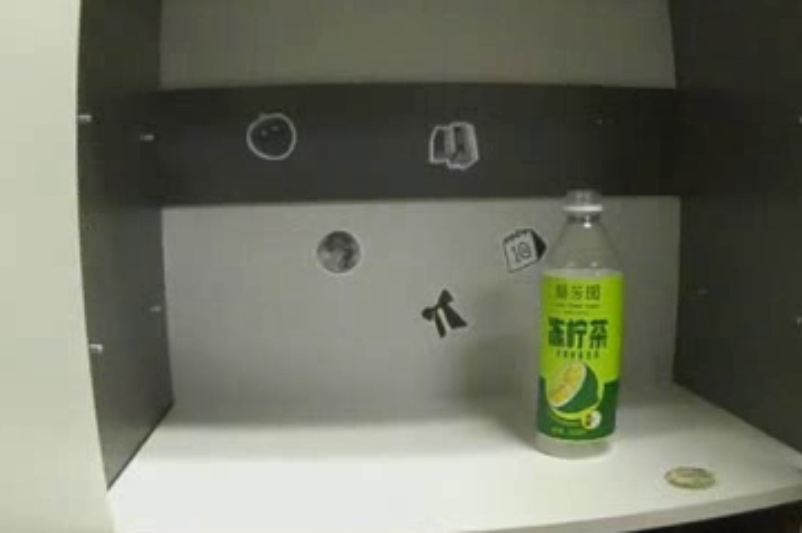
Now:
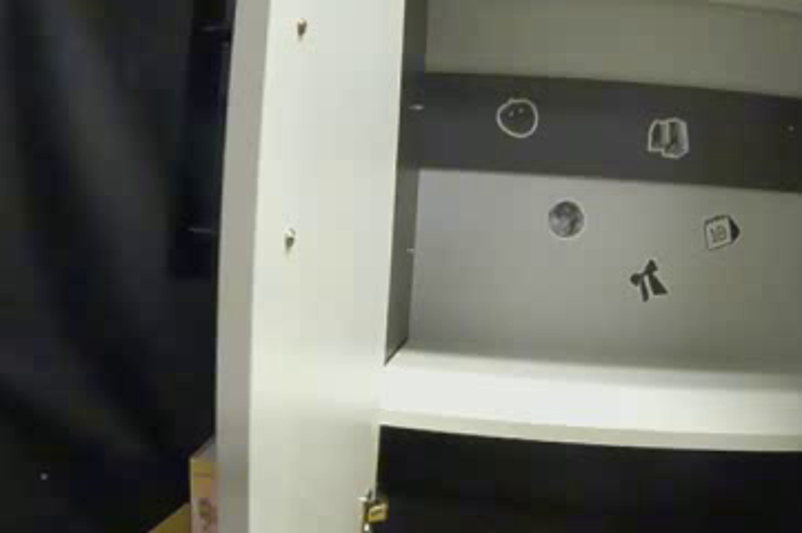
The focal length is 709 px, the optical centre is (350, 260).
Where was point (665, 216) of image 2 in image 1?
[456, 238]
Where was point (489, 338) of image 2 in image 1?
[262, 402]
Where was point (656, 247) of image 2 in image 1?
[449, 275]
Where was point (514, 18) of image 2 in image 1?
[265, 18]
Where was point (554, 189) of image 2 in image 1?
[322, 218]
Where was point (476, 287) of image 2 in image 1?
[240, 343]
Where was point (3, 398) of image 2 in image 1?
out of view
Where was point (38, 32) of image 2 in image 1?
out of view
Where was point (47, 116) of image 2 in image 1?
out of view
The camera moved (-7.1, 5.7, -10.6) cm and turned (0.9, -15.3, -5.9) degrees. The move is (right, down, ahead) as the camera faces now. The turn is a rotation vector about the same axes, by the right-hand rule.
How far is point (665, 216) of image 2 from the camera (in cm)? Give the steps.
In image 1: (456, 238)
Lens distortion: too large to triangulate
Depth: about 70.4 cm
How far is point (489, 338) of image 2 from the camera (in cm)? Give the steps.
In image 1: (262, 402)
Lens distortion: too large to triangulate
Depth: about 75.3 cm
